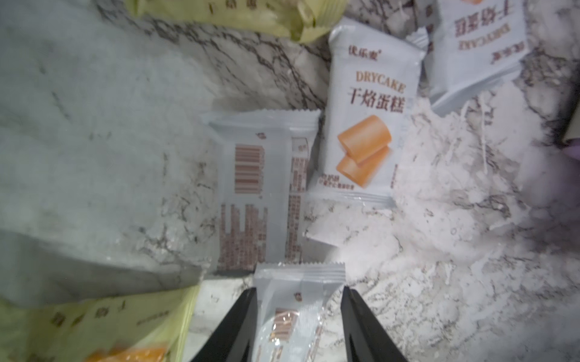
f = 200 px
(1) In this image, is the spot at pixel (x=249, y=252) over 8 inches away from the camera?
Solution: Nope
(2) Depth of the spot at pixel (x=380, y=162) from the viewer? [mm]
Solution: The depth is 105 millimetres.
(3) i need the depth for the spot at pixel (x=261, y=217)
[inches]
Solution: Looks like 3.7 inches.
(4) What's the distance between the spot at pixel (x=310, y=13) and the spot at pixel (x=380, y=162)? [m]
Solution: It comes to 0.070 metres.
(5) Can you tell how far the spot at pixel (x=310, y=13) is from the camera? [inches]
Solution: The spot at pixel (x=310, y=13) sits about 3.1 inches away.
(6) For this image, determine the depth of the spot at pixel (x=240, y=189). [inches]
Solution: The camera is 3.5 inches from the spot at pixel (x=240, y=189).
